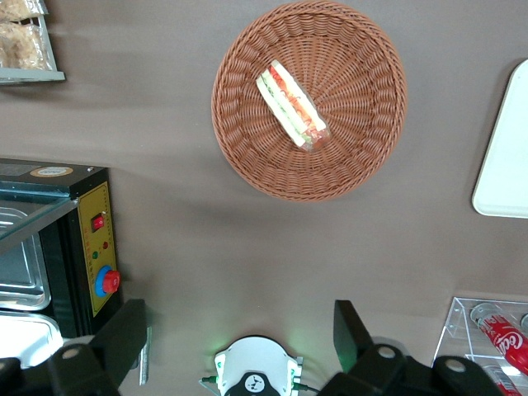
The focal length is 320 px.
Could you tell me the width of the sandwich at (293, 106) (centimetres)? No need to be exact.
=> 5 centimetres
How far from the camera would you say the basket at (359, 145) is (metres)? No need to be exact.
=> 0.54 metres
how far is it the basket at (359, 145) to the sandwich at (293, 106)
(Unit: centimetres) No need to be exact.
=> 15 centimetres
